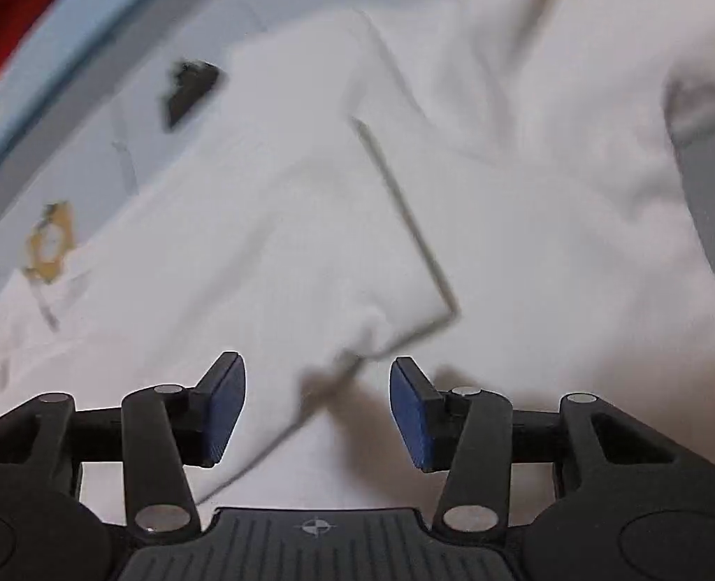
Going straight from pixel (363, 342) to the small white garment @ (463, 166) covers 0.088 m.
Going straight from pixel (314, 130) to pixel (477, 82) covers 0.091 m.
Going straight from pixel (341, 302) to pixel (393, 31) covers 0.155 m.
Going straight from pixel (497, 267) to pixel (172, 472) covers 0.155 m.
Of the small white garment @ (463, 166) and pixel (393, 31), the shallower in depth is the small white garment @ (463, 166).
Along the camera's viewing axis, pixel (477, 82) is 0.231 m out.
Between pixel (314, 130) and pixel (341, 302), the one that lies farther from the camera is pixel (314, 130).
